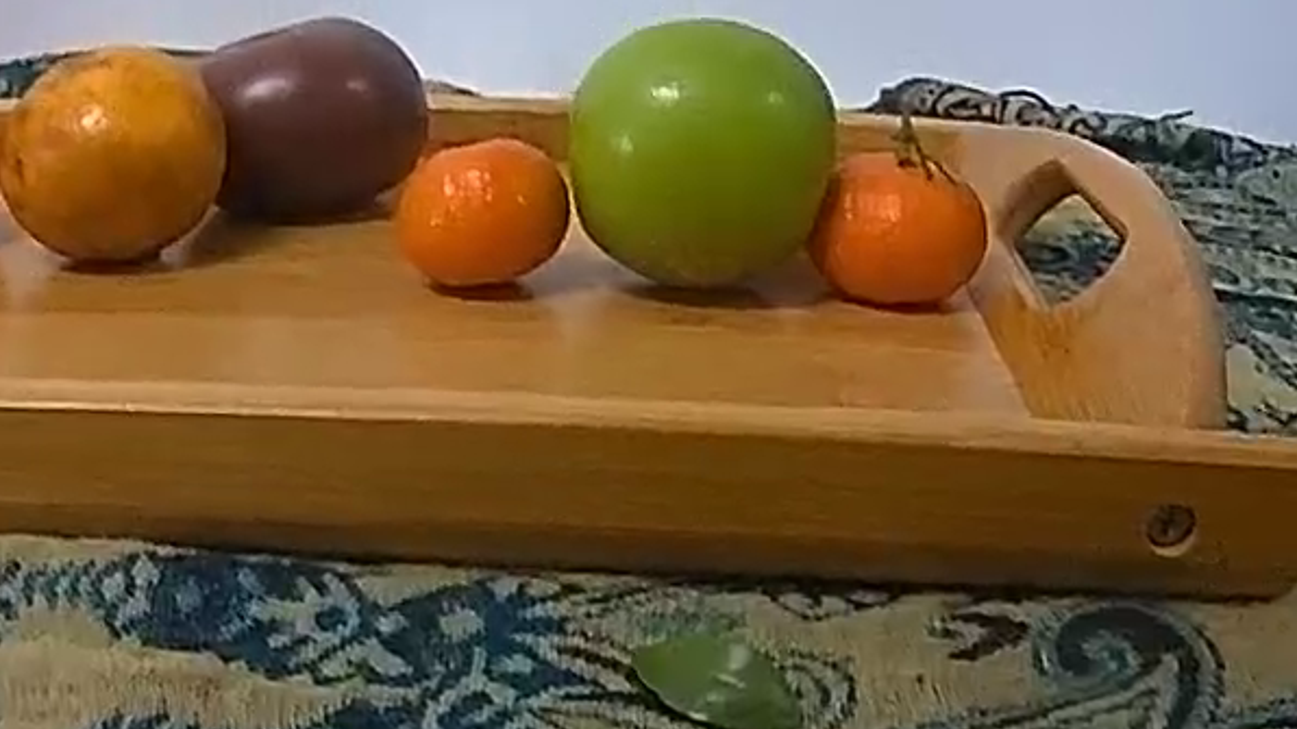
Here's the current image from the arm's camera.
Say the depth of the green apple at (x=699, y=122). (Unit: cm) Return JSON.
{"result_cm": 32.4}
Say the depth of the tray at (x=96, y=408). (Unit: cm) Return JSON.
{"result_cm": 24.2}
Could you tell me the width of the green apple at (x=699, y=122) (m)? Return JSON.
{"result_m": 0.055}
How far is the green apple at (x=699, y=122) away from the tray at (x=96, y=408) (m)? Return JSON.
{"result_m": 0.145}
